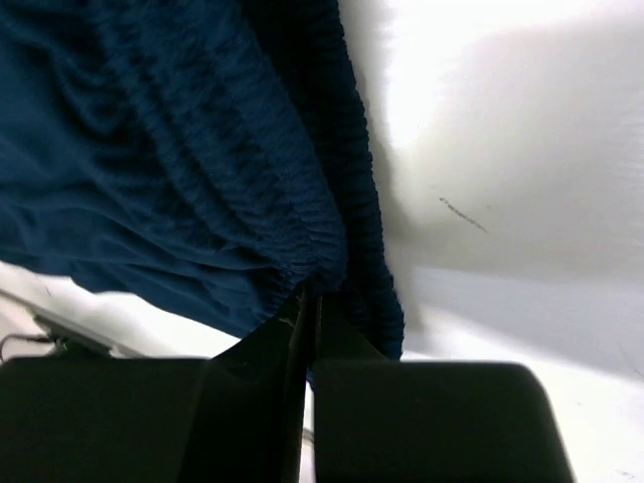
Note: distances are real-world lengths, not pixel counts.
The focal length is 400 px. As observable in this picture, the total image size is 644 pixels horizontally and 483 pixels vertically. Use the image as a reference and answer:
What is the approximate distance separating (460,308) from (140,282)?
19.1 centimetres

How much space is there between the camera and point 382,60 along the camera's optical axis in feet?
0.326

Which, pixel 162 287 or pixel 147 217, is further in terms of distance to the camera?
pixel 162 287

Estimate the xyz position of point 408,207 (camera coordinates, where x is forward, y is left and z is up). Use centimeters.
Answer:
(12.6, -2.5, 1.0)

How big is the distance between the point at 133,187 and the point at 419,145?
0.381 feet

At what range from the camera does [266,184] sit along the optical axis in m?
0.132

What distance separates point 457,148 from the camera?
0.105 metres

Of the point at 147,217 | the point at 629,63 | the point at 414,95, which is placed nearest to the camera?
the point at 629,63

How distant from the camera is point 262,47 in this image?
10.9 centimetres

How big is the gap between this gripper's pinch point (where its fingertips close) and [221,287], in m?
0.057

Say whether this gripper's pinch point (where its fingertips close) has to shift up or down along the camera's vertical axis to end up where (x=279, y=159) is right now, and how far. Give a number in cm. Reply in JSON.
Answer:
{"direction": "up", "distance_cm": 4.4}

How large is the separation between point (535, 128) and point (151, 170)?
13.7 cm

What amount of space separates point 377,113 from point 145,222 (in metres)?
0.112

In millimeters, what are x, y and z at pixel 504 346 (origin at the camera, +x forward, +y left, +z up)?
(148, -65, -41)

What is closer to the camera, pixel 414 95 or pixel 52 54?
pixel 414 95

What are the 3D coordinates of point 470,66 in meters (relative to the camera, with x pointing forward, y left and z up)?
(0.091, -0.032, 0.040)

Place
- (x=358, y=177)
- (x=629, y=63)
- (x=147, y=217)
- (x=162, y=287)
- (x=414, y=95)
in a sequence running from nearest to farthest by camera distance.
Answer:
1. (x=629, y=63)
2. (x=414, y=95)
3. (x=358, y=177)
4. (x=147, y=217)
5. (x=162, y=287)

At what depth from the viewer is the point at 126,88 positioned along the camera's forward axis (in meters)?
0.138

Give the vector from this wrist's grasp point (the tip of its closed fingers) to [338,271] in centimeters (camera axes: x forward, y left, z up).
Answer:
(-1.2, -0.8, 0.8)

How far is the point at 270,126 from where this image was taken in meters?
0.119

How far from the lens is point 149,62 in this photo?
0.128 m

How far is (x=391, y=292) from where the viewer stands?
148mm

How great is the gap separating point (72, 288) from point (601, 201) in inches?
17.55

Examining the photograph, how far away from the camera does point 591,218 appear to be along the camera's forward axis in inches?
3.96

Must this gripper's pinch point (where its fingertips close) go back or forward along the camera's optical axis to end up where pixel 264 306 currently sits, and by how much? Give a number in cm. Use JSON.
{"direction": "forward", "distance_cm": 2.4}

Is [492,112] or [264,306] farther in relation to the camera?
[264,306]
